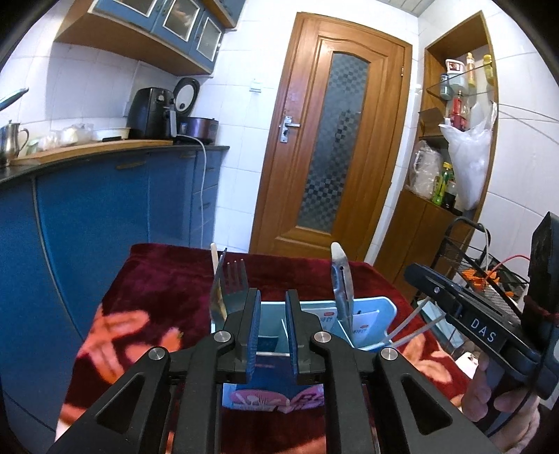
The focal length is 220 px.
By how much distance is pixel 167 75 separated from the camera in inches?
40.87

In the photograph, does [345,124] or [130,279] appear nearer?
[130,279]

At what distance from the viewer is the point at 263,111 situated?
124.1 centimetres

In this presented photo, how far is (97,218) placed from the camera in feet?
1.572

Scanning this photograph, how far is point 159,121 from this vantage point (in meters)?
0.831

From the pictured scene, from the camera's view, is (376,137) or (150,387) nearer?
(150,387)

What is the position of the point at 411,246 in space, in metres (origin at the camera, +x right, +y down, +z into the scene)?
(0.711, 0.037, 0.962)

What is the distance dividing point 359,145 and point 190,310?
1.365 m

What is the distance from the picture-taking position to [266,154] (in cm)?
133.5

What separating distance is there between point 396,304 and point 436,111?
1069 millimetres

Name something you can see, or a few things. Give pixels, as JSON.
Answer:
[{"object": "white plastic bag", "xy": [470, 161]}]

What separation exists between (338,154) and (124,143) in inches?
47.25

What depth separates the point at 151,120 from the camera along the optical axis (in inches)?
31.02

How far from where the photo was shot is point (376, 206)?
136.9 cm

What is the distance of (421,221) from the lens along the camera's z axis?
90.5 cm

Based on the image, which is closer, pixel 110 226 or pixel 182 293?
pixel 182 293

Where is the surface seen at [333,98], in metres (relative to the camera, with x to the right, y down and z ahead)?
(0.379, -0.902, 1.134)

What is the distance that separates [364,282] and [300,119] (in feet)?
3.751
